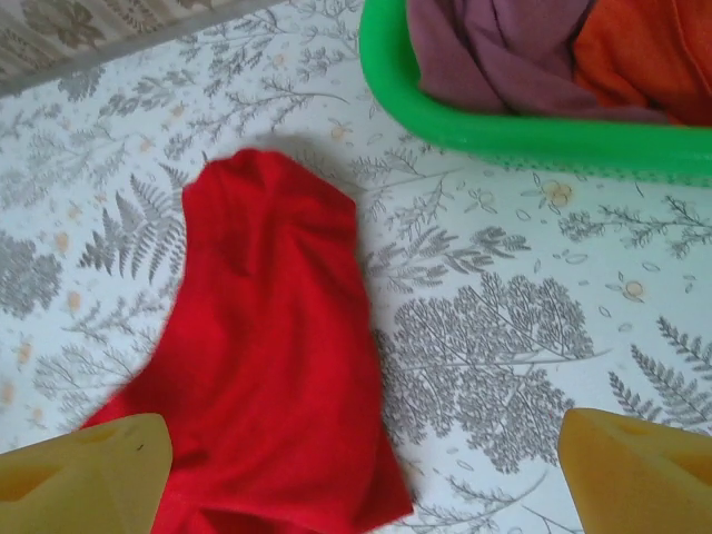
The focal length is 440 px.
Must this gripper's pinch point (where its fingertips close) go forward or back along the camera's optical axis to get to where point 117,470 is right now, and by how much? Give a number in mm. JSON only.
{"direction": "back", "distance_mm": 17}

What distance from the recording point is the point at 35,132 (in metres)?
0.42

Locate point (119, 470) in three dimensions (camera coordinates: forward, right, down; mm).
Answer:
(77, -43, 36)

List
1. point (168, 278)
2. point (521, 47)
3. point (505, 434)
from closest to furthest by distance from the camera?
point (521, 47), point (505, 434), point (168, 278)

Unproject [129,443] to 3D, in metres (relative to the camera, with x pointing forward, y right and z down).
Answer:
(0.080, -0.043, 0.033)

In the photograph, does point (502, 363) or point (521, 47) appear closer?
point (521, 47)

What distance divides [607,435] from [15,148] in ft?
1.77

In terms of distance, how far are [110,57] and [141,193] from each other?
0.561 feet

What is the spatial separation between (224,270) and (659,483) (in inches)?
8.86

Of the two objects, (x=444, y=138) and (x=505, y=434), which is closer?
(x=444, y=138)

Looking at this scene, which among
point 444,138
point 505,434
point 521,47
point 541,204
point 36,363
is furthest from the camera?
point 36,363

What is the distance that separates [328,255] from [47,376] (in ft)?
0.90

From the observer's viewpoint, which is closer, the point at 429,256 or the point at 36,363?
the point at 429,256

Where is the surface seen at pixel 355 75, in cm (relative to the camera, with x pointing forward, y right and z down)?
(31.5, -0.3, -13.9)

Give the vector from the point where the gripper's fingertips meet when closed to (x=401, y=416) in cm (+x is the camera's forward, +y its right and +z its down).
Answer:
(15.9, 2.3, 5.2)

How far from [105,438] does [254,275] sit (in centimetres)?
17.1

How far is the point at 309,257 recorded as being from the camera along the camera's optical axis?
0.23 m

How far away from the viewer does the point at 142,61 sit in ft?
1.29

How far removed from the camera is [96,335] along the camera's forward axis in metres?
0.34

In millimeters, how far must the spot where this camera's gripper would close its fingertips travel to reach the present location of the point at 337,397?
130

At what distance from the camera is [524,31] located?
20.9 cm

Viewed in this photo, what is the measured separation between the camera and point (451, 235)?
0.876 ft

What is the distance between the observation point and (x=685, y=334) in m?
0.22

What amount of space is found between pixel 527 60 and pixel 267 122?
194 mm

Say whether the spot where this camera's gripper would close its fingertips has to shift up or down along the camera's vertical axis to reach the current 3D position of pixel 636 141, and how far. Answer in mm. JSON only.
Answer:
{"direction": "up", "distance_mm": 80}

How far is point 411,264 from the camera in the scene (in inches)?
10.66

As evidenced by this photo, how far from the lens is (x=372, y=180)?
292mm
